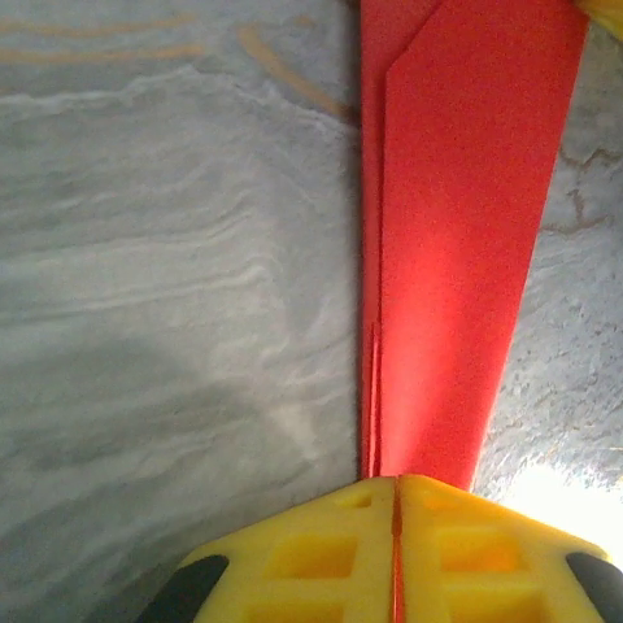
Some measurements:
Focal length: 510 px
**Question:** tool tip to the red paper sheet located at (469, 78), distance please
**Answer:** 78 mm

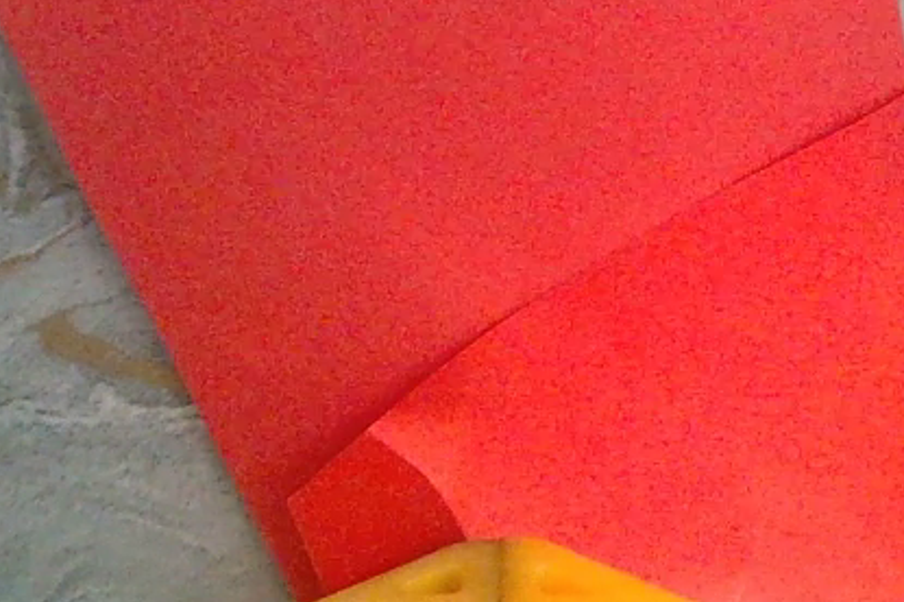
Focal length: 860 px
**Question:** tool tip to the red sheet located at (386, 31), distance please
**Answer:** 59 mm

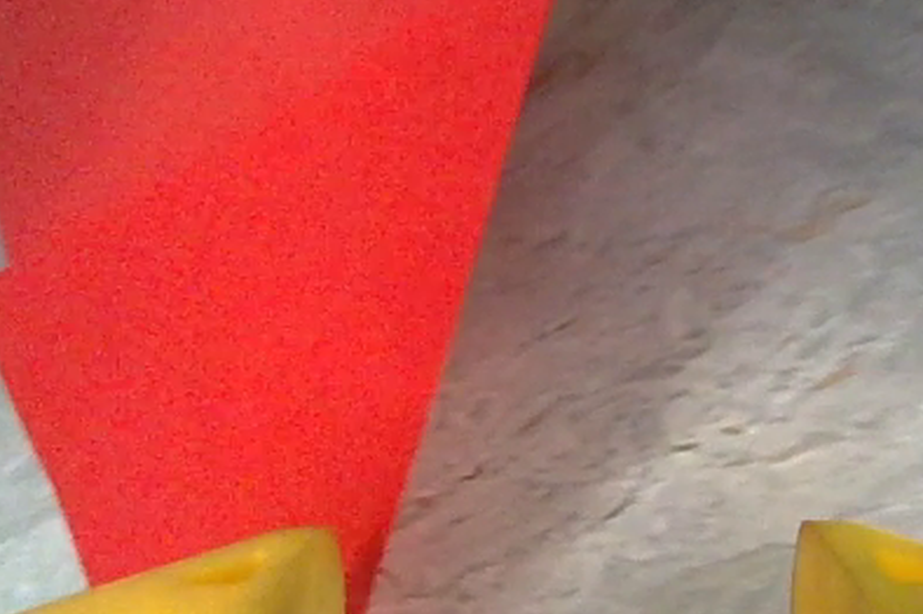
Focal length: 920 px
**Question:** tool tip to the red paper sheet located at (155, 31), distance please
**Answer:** 89 mm

